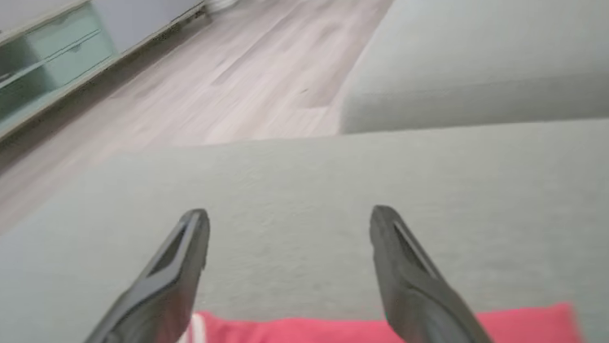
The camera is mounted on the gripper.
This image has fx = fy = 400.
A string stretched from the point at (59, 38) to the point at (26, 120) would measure 0.47 meters.
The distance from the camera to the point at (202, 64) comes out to 2.27 meters.
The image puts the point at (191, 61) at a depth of 2.39 meters.
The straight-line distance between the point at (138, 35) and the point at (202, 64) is 0.56 meters.
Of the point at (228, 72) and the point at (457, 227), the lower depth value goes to the point at (457, 227).
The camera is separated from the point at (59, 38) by 2.03 meters.
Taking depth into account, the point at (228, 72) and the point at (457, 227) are 1.87 meters apart.
